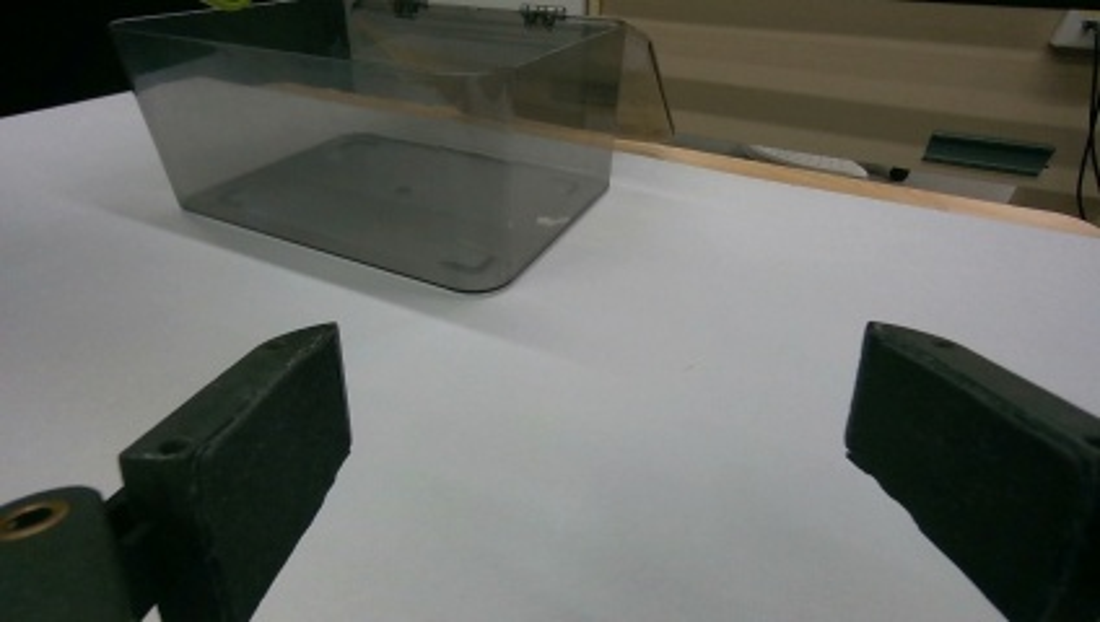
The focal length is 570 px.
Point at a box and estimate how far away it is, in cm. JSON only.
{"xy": [382, 130], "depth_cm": 23.1}
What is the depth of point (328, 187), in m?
0.263
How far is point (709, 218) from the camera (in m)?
0.336
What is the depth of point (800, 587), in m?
0.150
